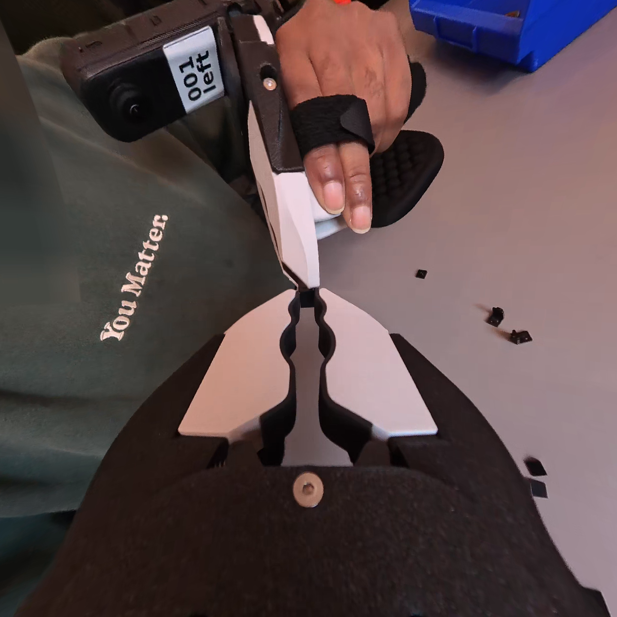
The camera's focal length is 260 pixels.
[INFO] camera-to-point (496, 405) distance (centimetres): 19
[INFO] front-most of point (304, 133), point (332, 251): point (304, 133)
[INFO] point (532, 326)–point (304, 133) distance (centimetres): 21
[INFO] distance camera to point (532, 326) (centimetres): 20
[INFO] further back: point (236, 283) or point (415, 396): point (236, 283)
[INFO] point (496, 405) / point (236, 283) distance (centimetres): 27
